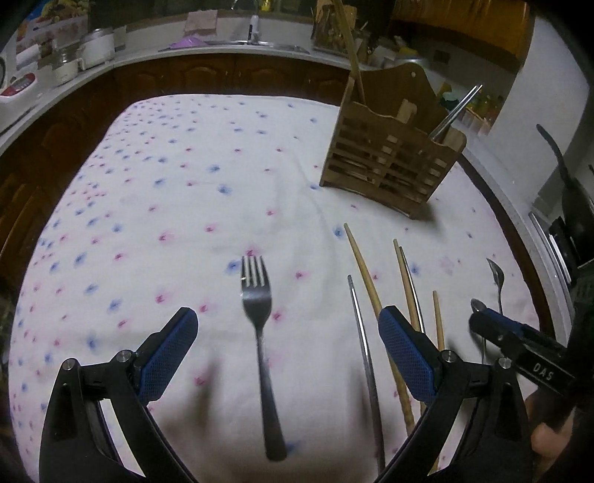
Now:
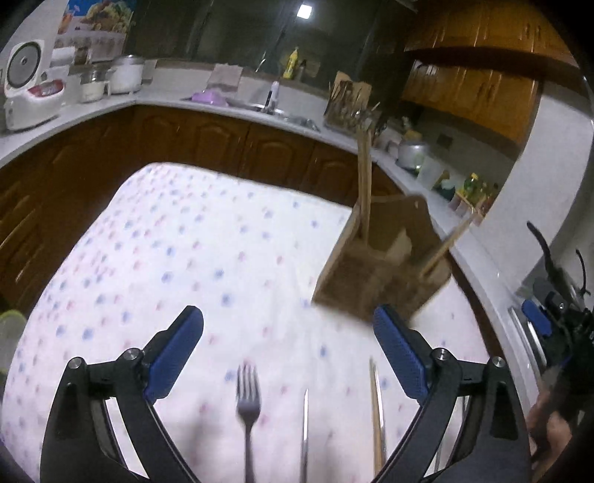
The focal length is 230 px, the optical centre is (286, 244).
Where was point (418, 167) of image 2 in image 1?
hidden
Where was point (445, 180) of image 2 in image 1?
[447, 92]
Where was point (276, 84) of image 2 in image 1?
[255, 17]
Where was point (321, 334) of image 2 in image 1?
[336, 214]
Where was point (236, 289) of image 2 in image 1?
[234, 179]
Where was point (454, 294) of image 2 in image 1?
[472, 190]
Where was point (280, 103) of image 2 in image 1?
[263, 35]
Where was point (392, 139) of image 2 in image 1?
[386, 56]
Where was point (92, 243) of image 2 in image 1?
[83, 178]
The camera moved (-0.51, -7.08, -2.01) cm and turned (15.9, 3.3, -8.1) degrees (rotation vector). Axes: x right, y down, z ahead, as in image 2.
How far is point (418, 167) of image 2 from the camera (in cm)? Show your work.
Match in image 1: hidden, so can't triangulate
Estimated depth: about 107.5 cm
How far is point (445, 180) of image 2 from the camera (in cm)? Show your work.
Match in image 1: (447, 92)
Lens distortion: too large to triangulate
Estimated depth: about 107.6 cm
